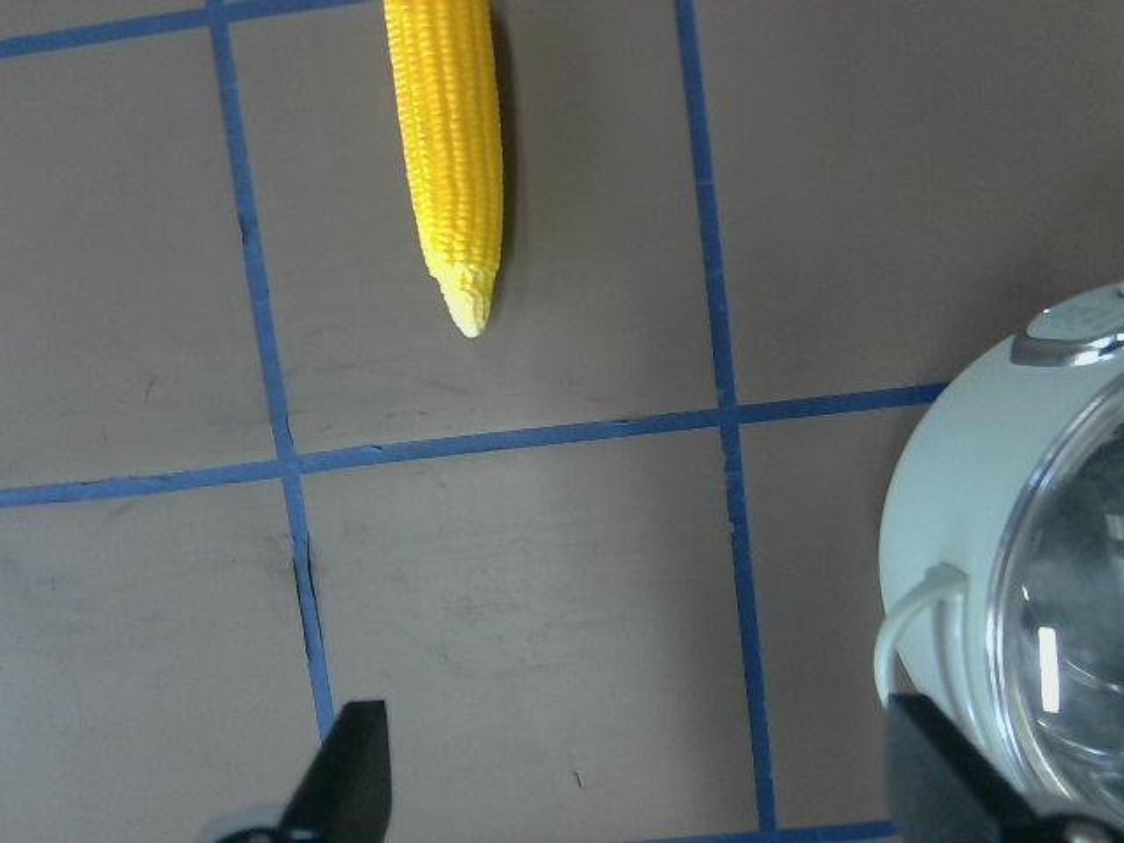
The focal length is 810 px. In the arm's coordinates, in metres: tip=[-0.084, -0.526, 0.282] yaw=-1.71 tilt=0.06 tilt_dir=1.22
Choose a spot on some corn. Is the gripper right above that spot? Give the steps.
Corn: pixel (443, 60)
Where the gripper would land: (620, 484)
Error right in the picture ≈ -0.081 m
Error up in the picture ≈ 0.206 m
Picture right, in the arm's axes = (cos(yaw), sin(yaw)) = (cos(-1.71), sin(-1.71)) = (-0.139, -0.990)
Picture up, in the arm's axes = (-sin(yaw), cos(yaw)) = (0.990, -0.139)
Move = error right × picture right + error up × picture up = -0.081 × (-0.139, -0.990) + 0.206 × (0.990, -0.139) = (0.215, 0.052) m
New position = tip + move = (-0.084, -0.526) + (0.215, 0.052) = (0.131, -0.474) m
Length of the move = √(0.215² + 0.052²) = 0.221 m
Lined up (within 0.02 m)? 0.221 ≥ 0.02, so no
